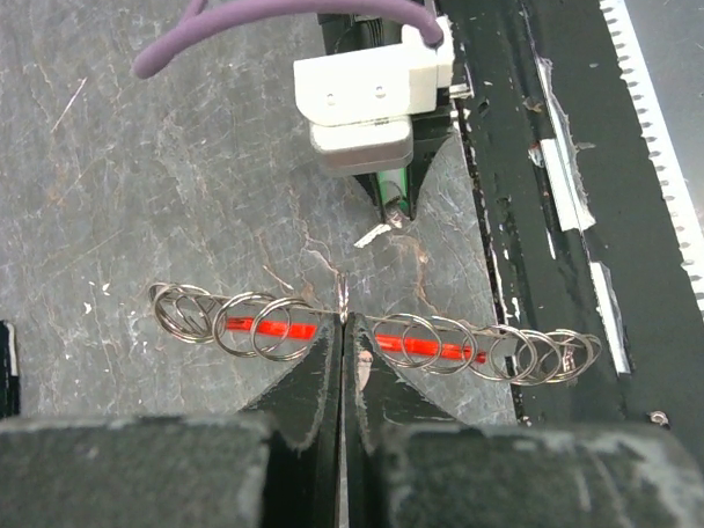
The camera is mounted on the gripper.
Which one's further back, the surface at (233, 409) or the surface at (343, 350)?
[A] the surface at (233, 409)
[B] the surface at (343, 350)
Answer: [A]
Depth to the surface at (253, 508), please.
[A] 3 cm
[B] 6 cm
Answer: [A]
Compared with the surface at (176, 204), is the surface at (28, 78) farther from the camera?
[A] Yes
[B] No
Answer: [A]
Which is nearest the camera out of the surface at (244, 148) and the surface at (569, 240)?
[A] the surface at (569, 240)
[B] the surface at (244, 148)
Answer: [A]
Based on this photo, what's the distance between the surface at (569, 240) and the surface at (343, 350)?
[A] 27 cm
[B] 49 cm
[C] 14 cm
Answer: [A]
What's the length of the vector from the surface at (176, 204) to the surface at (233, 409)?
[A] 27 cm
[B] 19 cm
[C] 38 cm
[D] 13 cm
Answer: [B]
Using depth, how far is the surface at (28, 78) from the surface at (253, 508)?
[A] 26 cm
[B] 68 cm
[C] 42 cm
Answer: [B]
